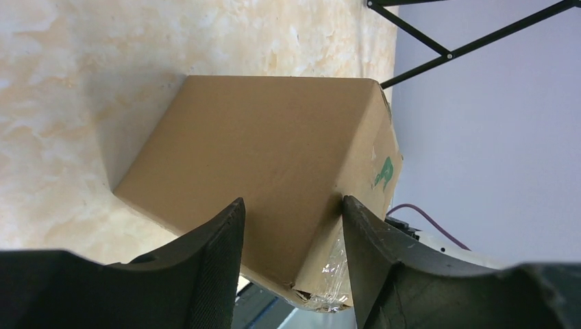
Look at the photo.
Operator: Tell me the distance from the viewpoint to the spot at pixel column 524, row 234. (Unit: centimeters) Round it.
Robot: Looks like 69 cm.
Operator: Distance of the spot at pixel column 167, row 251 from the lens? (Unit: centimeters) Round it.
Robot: Looks like 8 cm.
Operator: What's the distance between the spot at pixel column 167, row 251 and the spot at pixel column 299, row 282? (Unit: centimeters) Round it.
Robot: About 7 cm.
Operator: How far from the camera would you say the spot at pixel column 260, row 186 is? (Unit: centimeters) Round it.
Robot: 16 cm, roughly.
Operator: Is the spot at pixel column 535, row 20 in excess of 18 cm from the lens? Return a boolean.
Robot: true
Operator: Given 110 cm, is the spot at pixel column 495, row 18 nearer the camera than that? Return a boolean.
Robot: true
